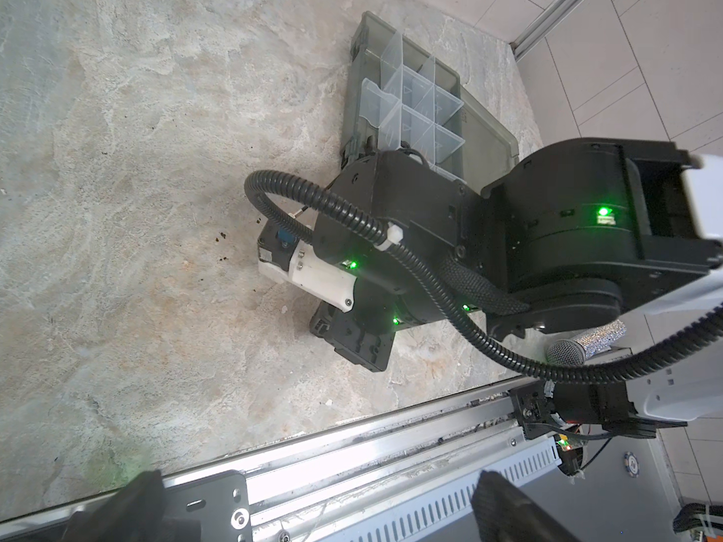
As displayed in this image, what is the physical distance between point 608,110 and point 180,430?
1.00 meters

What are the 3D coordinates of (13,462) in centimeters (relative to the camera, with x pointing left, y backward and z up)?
(26.1, -20.7, -13.3)

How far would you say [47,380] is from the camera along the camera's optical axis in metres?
0.23

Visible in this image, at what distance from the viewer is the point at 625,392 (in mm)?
485

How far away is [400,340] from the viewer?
1.456 ft

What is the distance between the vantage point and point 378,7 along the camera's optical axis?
65.5 cm

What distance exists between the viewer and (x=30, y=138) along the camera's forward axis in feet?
0.91

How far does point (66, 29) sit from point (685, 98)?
0.99 meters

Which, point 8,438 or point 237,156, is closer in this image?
point 8,438

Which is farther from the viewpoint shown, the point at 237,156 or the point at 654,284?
the point at 237,156

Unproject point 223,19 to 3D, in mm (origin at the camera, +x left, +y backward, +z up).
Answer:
(188, -446, 313)

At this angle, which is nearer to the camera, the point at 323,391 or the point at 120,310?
the point at 120,310

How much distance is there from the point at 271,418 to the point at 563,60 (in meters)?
1.01

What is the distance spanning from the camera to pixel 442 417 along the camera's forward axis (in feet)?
1.45

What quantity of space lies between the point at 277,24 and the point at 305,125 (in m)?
0.16

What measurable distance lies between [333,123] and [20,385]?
0.45 m

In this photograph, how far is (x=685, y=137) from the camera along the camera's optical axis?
727mm

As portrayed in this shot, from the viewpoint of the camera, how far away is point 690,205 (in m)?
0.19

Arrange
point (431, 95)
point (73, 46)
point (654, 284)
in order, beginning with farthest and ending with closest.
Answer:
1. point (431, 95)
2. point (73, 46)
3. point (654, 284)

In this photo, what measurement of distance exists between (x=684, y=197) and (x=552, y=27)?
0.95 m

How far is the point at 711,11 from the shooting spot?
714 millimetres

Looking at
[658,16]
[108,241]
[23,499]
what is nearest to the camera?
[23,499]

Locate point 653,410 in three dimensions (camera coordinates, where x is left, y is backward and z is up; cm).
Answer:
(-36.6, -46.1, -16.7)
